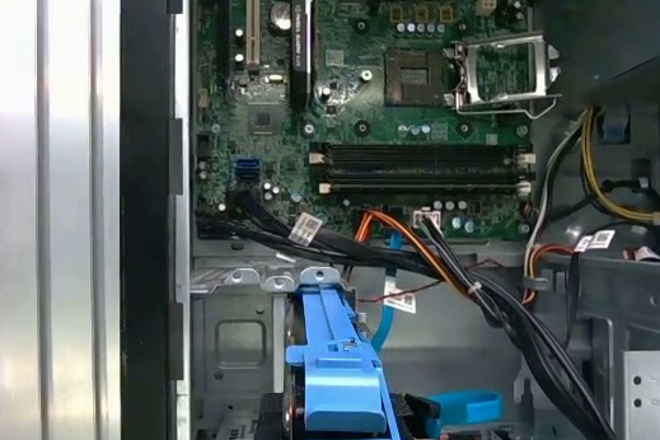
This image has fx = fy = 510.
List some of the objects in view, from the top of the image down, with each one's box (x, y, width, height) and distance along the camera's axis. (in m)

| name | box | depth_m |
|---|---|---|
| blue plastic latch | [598, 113, 33, 32] | 0.382 |
| blue plastic latch | [286, 287, 102, 147] | 0.115 |
| blue plastic latch | [427, 390, 75, 49] | 0.195 |

